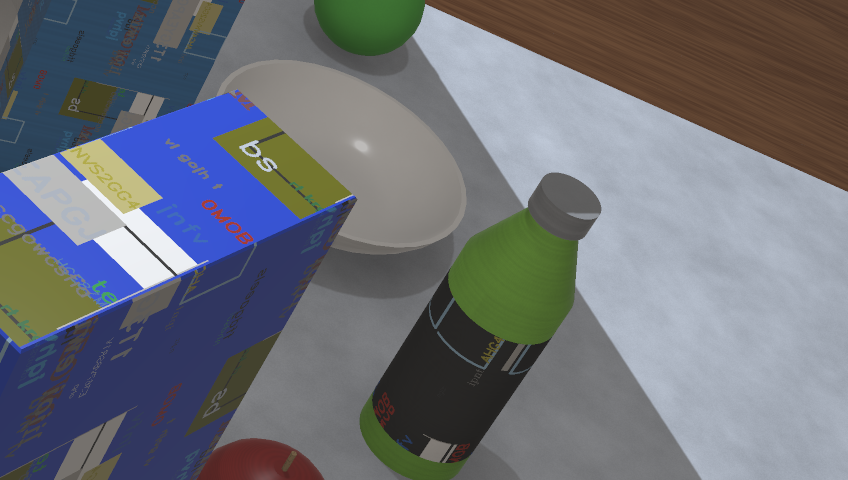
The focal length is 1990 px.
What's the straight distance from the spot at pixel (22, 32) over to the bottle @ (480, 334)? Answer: 0.26 m
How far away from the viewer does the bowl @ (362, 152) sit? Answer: 1.11 m
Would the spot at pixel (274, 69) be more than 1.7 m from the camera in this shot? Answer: no
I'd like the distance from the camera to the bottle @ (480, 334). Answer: 0.89 m
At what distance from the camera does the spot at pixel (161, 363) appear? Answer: 0.65 m
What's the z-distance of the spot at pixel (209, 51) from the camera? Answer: 0.93 m
